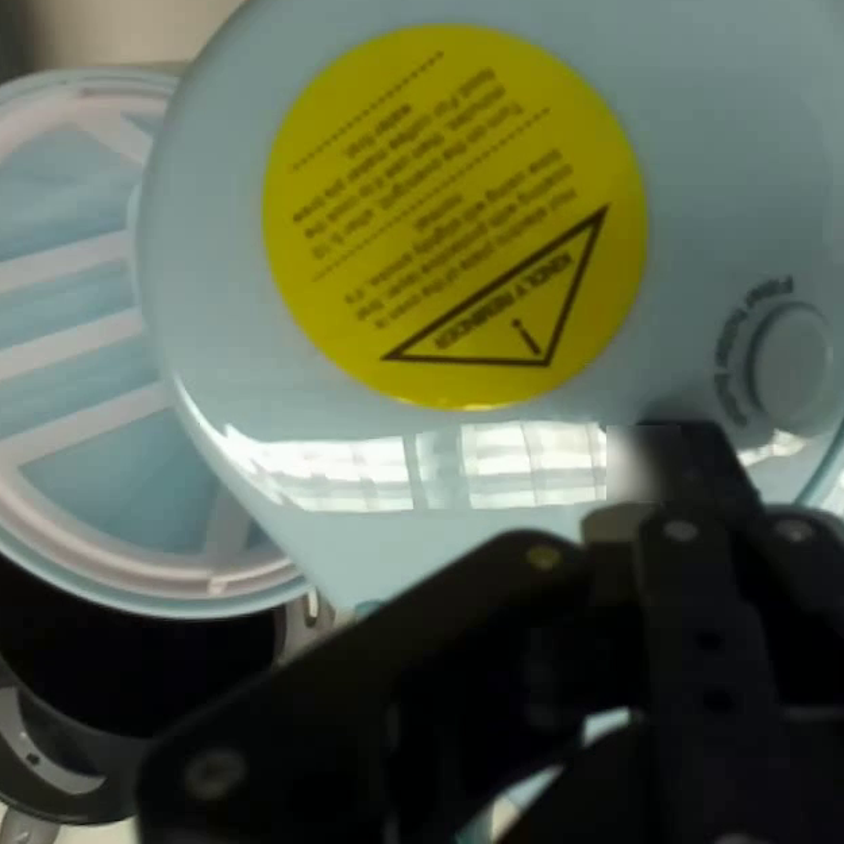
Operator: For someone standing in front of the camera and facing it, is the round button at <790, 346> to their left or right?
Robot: left
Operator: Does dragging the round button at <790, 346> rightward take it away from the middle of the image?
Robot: yes
